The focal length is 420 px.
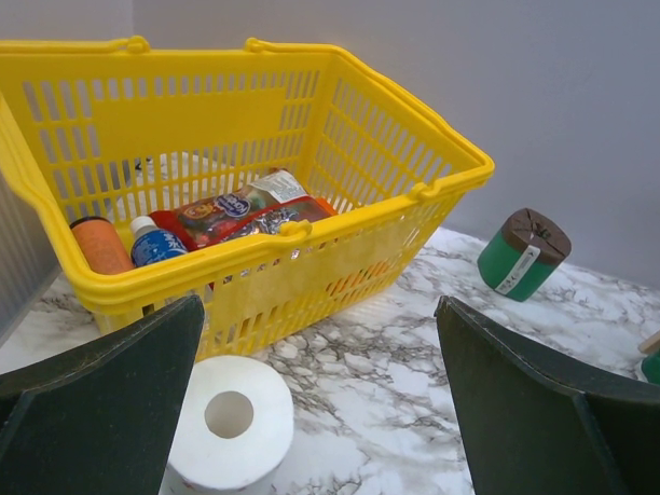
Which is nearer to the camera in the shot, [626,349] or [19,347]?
[19,347]

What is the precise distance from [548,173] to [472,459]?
715 millimetres

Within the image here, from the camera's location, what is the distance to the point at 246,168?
0.650 metres

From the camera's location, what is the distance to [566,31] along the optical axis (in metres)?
0.581

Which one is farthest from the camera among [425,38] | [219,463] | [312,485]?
[425,38]

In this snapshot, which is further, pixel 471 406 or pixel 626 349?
pixel 626 349

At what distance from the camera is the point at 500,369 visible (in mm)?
94

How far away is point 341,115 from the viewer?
641 mm

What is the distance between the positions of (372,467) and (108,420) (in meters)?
0.417

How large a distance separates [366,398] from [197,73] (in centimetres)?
43.9

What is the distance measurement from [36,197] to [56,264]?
1.031 feet

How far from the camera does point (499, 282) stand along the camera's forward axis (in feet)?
2.269

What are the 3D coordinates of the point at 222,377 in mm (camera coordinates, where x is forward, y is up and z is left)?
(351, -109, 90)

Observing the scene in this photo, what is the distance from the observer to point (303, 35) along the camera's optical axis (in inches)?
24.55

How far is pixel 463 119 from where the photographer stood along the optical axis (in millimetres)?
676

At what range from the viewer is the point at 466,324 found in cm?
11.9

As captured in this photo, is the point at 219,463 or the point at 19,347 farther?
the point at 19,347

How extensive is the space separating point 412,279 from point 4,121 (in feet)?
1.757

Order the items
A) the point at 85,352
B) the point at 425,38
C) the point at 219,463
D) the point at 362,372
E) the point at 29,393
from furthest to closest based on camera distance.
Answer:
the point at 425,38, the point at 362,372, the point at 219,463, the point at 85,352, the point at 29,393

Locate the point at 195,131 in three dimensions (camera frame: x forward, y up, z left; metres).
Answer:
(0.557, 0.152, 0.176)

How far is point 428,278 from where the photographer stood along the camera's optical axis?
2.245ft

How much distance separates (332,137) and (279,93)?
110 mm

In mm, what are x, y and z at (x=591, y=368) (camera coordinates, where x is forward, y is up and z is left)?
(85, -25, -54)
